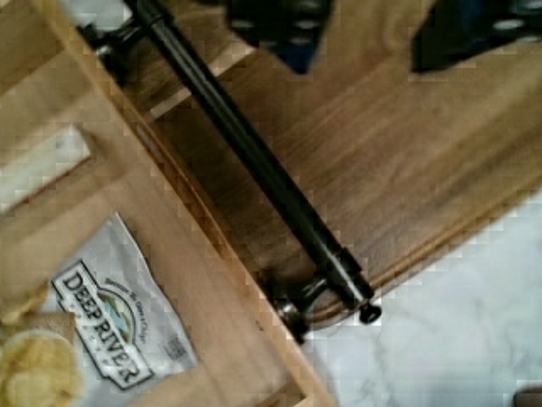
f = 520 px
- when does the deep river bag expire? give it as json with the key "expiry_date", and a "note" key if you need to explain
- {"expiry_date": null, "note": "can't tell from the photo, no readable date is visible"}
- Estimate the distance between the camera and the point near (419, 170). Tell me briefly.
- Around 0.415 meters.
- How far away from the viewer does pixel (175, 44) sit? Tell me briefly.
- Looks like 0.369 meters.
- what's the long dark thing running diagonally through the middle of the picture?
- a drawer handle
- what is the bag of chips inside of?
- an open wooden drawer
